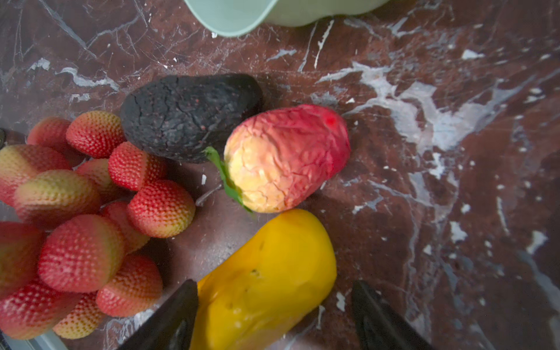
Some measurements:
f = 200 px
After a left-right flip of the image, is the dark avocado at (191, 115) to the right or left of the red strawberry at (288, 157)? right
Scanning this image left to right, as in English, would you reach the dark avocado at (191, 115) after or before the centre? before
